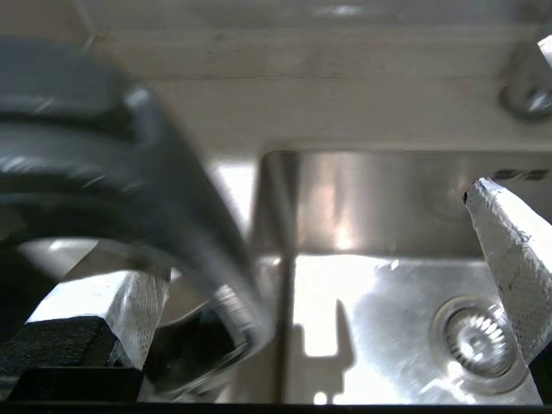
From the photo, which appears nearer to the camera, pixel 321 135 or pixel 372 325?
pixel 321 135

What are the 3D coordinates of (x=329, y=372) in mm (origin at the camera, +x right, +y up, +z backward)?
(63, -192, -427)

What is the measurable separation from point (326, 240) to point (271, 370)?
161 millimetres

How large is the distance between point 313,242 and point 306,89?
7.46 inches

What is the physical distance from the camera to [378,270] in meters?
0.48

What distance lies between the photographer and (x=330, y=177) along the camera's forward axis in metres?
0.36

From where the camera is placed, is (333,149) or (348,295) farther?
(348,295)

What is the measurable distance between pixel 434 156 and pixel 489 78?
3.70 inches

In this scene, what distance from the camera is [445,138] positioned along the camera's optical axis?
1.067 ft

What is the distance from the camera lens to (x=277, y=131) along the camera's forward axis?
0.34m

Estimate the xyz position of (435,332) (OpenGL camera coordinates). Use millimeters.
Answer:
(194, -153, -443)

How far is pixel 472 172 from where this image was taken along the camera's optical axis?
0.33 m

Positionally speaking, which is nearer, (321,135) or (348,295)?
(321,135)

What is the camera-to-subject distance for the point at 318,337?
447 millimetres

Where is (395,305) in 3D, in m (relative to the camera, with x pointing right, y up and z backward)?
(0.150, -0.123, -0.459)

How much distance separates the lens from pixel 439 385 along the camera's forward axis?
418 mm

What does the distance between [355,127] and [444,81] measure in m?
0.10

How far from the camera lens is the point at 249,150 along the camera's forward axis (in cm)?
34.1

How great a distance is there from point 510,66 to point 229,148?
0.27m

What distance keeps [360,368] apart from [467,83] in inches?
12.85

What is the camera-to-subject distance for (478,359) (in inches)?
16.82
